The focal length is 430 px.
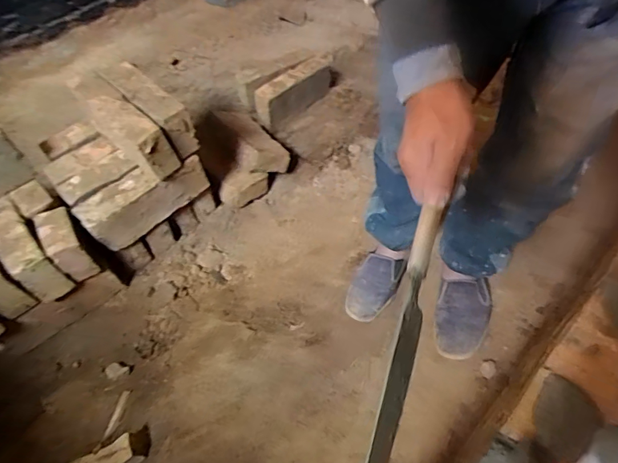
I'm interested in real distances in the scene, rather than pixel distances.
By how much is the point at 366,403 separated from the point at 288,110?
864 mm

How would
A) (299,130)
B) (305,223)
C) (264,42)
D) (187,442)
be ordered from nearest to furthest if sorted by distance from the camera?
(187,442) → (305,223) → (299,130) → (264,42)

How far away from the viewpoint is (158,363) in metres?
0.899

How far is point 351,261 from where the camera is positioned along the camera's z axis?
1042 mm

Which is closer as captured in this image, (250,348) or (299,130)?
(250,348)

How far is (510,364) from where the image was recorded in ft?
2.677

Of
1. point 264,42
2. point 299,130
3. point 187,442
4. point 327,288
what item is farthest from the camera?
point 264,42

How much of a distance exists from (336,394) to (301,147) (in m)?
0.686

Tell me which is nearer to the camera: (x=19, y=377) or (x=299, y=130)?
(x=19, y=377)

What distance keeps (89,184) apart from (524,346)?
924 millimetres

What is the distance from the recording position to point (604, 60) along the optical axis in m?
0.416

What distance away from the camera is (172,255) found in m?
1.052

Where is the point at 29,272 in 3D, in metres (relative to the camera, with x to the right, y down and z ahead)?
(-0.482, 0.072, 0.792)

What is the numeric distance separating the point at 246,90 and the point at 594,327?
105.8cm

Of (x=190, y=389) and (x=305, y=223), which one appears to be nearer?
(x=190, y=389)

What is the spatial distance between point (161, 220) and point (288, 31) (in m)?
1.129

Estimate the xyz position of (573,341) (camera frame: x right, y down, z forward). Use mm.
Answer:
(317, 132, 496)

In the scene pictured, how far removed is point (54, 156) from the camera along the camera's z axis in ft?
3.146

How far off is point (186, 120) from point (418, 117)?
0.579 m

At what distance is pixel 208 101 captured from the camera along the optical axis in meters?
1.438

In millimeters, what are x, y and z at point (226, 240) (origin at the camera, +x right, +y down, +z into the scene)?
(-199, 23, 1074)

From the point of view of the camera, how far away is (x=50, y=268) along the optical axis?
2.678ft

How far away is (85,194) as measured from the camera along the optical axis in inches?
34.56
